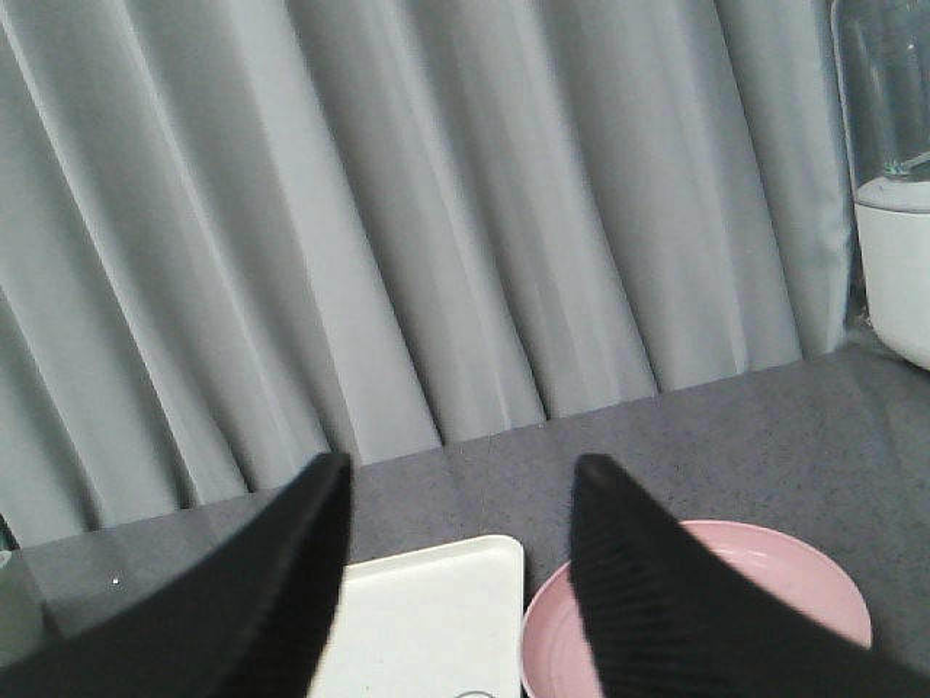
Please report the distance between the lens and the pink plate. I need it in m. Leave out the unit.
Answer: 0.465
Is the target, the pink plate, left or right of where the fingers are?
Answer: right
To aim the TCP right at the pink plate, is that up or down in the image?
Answer: down
